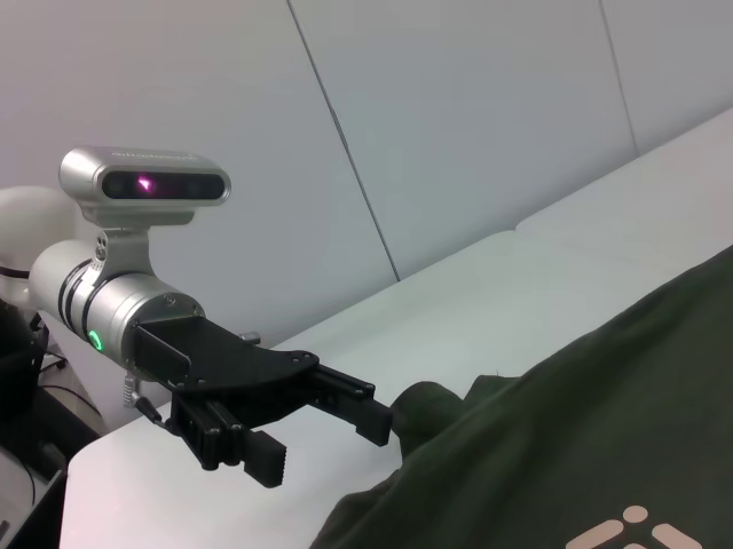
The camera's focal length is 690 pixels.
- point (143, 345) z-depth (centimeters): 39.5
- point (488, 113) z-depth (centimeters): 88.9
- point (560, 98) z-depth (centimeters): 91.5
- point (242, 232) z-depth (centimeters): 83.0
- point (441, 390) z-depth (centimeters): 57.3
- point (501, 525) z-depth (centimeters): 43.4
